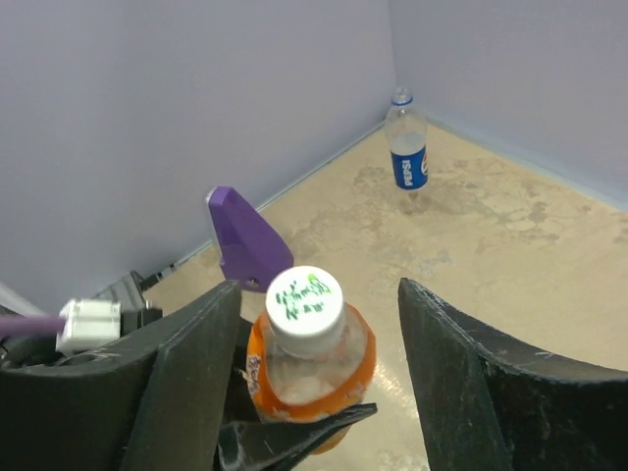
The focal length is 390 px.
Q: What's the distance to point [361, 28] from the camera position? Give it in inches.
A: Roughly 31.3 in from the viewpoint.
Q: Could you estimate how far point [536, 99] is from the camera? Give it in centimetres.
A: Close to 64.7 cm.
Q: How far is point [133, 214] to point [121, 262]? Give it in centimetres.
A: I get 11.1 cm.
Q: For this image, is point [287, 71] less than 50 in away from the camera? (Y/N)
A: Y.
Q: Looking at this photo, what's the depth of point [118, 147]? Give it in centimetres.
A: Roughly 65.0 cm from the viewpoint.
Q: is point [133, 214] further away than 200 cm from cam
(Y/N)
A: N.
